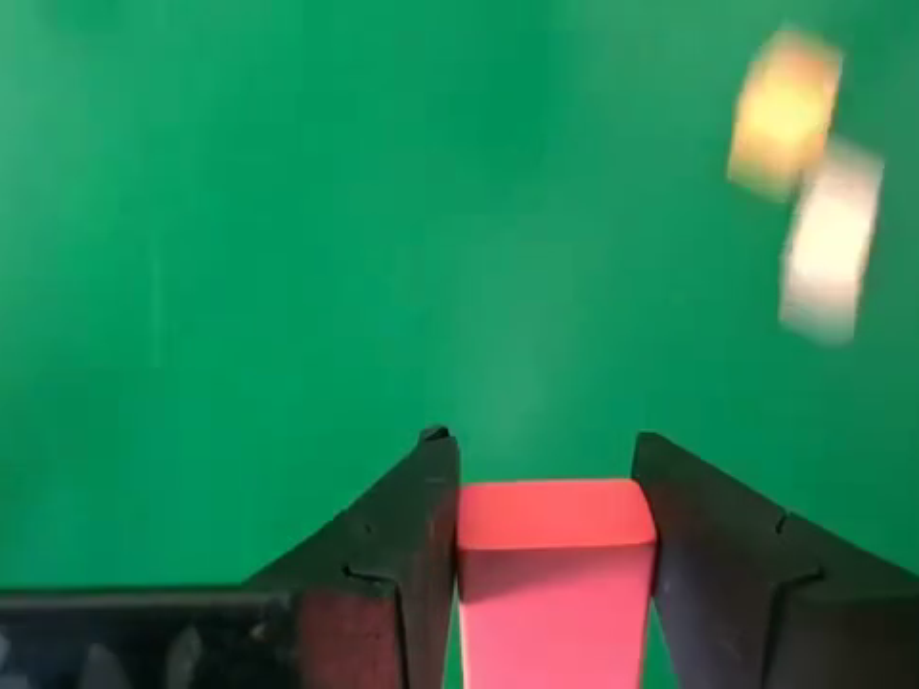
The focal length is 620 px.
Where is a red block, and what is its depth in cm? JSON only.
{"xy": [554, 577], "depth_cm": 9.0}
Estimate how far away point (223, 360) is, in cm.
24.7
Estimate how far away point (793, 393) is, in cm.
27.9
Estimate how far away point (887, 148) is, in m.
0.314
